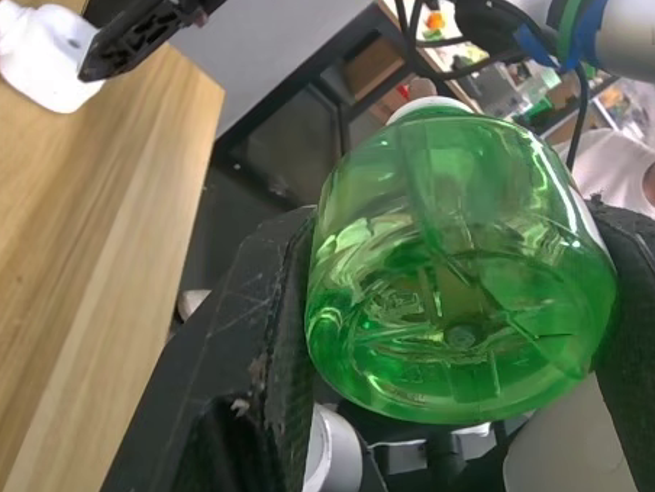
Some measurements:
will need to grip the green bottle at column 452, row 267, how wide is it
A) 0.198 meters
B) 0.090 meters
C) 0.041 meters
C
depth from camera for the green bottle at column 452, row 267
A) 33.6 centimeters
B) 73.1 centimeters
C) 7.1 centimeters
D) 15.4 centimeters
C
